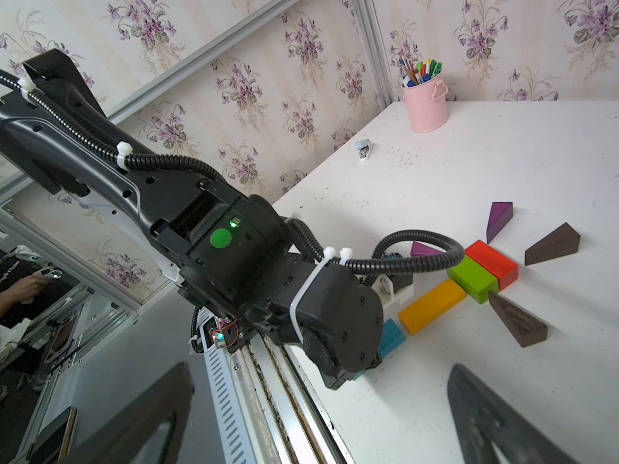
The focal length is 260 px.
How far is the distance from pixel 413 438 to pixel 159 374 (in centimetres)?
48.4

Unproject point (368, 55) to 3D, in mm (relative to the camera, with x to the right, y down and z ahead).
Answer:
(194, -534, 840)

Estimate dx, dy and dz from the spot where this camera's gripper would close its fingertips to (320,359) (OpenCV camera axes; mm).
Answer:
(5, 25, 70)

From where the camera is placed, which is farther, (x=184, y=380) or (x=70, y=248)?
(x=70, y=248)

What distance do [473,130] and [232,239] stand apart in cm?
62.3

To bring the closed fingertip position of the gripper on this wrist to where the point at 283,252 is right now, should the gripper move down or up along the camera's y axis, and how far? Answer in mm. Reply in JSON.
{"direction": "up", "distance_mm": 34}

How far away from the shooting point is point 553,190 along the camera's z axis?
1.311 feet

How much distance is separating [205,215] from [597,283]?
43.4 centimetres

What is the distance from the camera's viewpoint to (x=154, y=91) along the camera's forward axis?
0.60m

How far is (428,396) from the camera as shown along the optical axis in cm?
30.1

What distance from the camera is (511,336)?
302mm

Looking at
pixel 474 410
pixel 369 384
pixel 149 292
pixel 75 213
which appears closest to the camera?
pixel 474 410

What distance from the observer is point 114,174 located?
206 mm

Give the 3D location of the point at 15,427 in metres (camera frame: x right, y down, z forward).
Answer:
(-0.716, 0.444, 0.649)

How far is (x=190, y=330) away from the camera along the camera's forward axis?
22.61 inches

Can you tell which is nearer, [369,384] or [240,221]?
[240,221]

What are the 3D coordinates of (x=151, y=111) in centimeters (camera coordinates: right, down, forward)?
(-37.9, -27.1, 62.9)

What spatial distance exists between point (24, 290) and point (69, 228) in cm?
52.3

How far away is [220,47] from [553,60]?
2.392 feet

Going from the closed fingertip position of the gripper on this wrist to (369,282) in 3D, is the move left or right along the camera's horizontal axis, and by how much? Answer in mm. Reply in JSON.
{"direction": "right", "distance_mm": 41}

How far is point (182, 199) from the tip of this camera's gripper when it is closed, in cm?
16.1

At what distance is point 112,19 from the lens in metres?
0.54

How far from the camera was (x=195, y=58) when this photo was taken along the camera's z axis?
616 mm

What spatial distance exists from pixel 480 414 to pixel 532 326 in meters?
0.28

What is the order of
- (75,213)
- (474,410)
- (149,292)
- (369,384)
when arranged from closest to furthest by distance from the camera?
(474,410), (369,384), (75,213), (149,292)

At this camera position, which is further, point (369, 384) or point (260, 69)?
point (260, 69)

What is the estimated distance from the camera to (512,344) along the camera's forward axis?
0.30 m
